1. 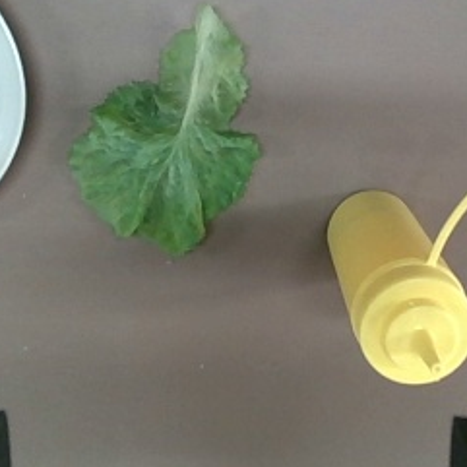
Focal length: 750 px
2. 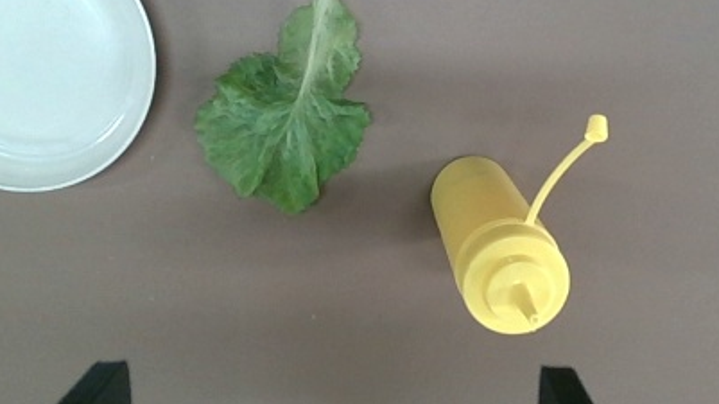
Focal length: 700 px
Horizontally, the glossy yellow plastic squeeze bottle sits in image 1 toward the right.
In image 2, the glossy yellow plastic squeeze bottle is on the right.
